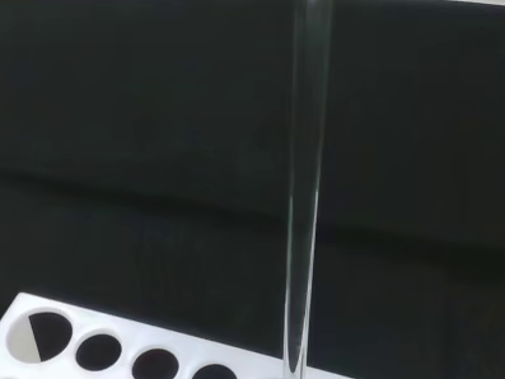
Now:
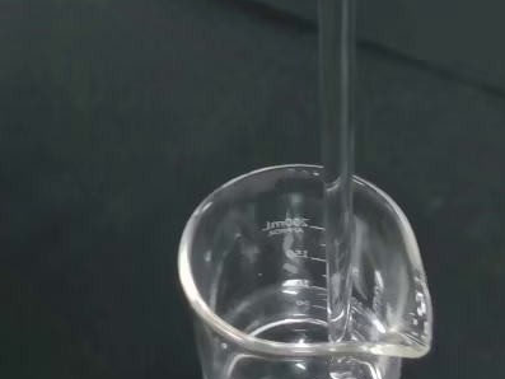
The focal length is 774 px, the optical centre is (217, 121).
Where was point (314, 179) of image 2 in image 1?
out of view
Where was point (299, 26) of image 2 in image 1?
out of view
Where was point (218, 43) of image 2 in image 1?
out of view
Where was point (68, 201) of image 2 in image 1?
out of view
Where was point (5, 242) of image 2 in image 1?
out of view
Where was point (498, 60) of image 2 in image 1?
out of view
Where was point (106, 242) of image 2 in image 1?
out of view
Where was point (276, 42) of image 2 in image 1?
out of view
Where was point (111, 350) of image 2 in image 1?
out of view
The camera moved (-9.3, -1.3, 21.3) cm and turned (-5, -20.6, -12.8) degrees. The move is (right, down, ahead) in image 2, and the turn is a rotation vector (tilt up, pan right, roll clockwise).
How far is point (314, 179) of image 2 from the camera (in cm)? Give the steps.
In image 1: out of view, so can't triangulate
Estimated depth: about 24.3 cm
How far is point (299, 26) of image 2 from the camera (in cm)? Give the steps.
In image 1: out of view, so can't triangulate
Estimated depth: about 45.7 cm
